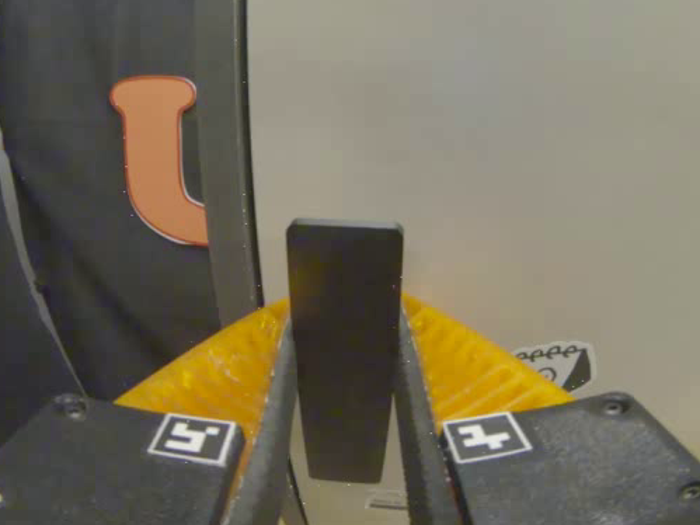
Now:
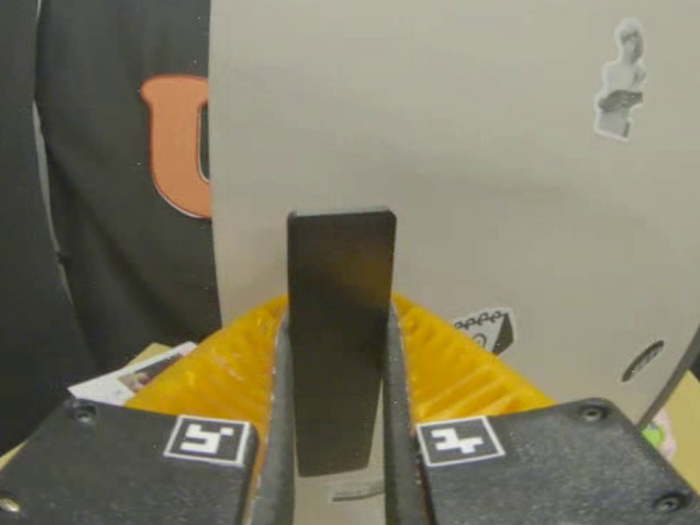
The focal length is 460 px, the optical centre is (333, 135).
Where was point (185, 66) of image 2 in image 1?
[161, 65]
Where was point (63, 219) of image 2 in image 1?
[38, 242]
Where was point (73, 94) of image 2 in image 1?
[38, 102]
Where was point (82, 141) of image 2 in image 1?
[50, 154]
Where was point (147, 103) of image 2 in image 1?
[119, 110]
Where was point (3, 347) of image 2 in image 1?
out of view
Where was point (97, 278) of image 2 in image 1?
[80, 306]
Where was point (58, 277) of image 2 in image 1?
[38, 305]
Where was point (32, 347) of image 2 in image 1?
[18, 381]
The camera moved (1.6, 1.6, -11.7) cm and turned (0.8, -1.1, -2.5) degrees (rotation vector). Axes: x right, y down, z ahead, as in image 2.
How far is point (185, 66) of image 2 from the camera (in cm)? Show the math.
Same point in image 1: (161, 65)
Lens distortion: too large to triangulate
Depth ≈ 82.5 cm
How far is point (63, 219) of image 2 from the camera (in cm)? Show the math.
Same point in image 1: (38, 242)
Lens distortion: too large to triangulate
Depth ≈ 88.8 cm
